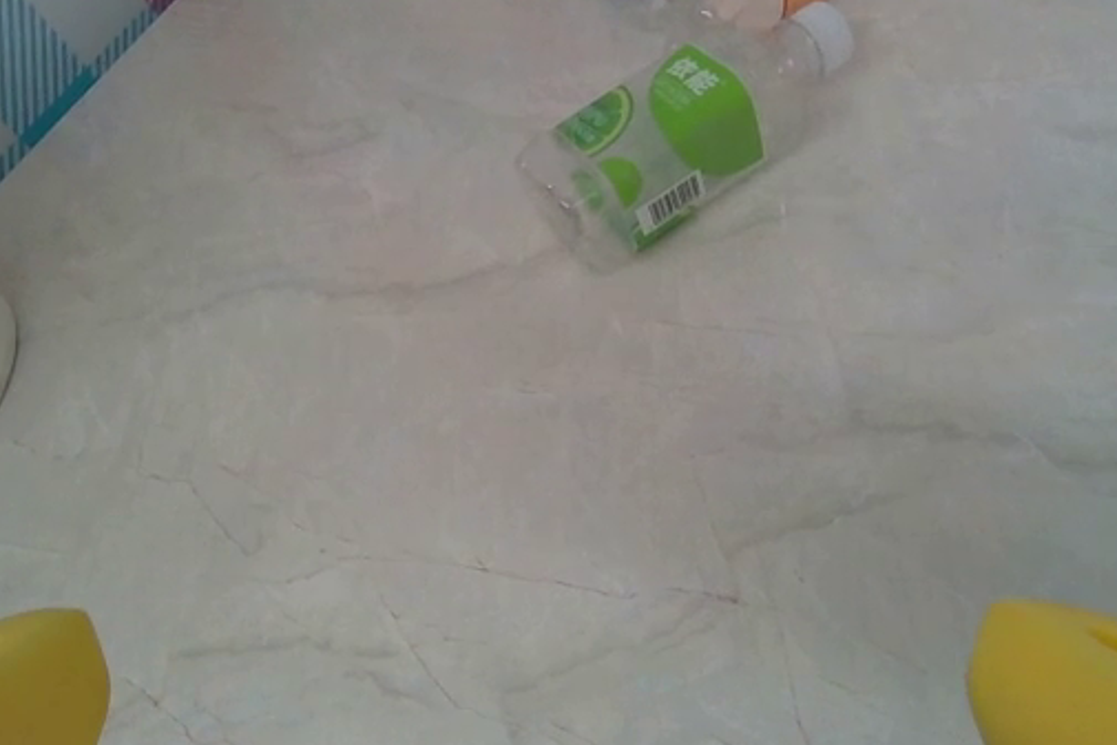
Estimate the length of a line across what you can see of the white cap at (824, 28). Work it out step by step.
Actual size ≈ 3.1 cm
Opposite edges: (810, 4), (845, 63)
Apparent size = √((845 - 810)² + (63 - 4)²) = 69 px
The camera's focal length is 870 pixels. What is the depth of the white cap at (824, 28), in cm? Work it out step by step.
Distance from the camera = focal length × actual size / apparent size = 870 × 3.1 / 69 = 39.1 cm
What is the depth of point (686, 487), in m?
0.330
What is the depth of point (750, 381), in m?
0.346
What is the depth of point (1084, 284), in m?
0.323
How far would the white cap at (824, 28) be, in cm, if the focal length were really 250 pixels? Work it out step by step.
Distance from the camera = focal length × actual size / apparent size = 250 × 3.1 / 69 = 11.2 cm
